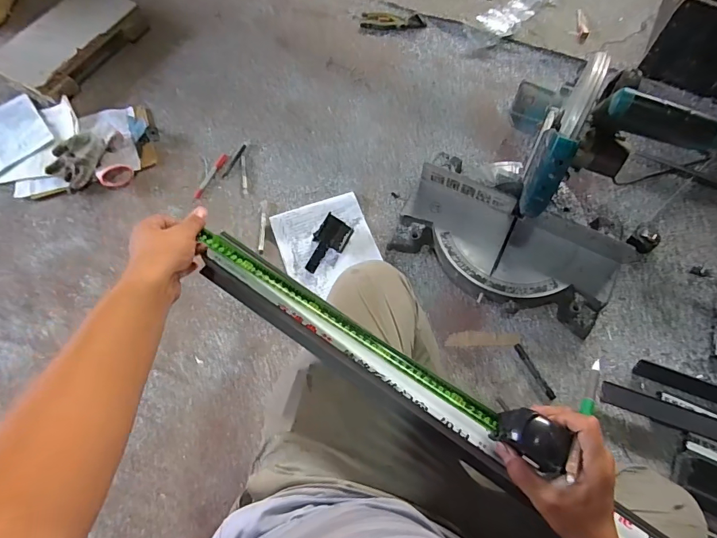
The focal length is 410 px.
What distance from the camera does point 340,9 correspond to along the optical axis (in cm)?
126.7

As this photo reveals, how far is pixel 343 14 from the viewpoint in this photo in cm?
125.4

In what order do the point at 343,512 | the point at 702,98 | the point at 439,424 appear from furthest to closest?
the point at 702,98
the point at 439,424
the point at 343,512

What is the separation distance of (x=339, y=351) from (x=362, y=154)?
0.69m

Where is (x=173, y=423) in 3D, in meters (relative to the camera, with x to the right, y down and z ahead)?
(-0.364, 0.307, 0.851)

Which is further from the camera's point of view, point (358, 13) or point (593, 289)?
point (358, 13)

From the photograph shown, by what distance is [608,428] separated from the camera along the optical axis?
776 mm

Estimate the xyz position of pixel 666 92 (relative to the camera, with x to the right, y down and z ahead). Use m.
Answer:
(0.886, -0.507, 1.112)

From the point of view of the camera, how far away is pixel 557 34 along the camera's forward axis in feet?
3.95

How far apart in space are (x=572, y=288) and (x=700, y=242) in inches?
15.49

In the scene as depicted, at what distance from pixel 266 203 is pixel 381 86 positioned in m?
0.48

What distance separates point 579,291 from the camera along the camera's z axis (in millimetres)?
817

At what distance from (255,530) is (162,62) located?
1.25 metres

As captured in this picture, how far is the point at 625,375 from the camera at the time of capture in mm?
812

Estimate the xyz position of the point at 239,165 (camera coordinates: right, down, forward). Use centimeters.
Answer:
(-29.5, -26.0, 106.6)

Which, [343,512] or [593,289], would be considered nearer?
[343,512]

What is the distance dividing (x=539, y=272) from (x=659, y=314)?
0.30 meters

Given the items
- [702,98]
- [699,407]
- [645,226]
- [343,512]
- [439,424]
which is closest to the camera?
[343,512]

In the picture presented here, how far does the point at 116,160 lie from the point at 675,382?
53.82 inches

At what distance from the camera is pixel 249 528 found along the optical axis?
43.9 centimetres

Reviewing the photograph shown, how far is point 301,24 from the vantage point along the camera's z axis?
4.080ft

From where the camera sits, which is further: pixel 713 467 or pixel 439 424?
pixel 713 467

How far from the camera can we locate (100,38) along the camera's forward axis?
1183 mm
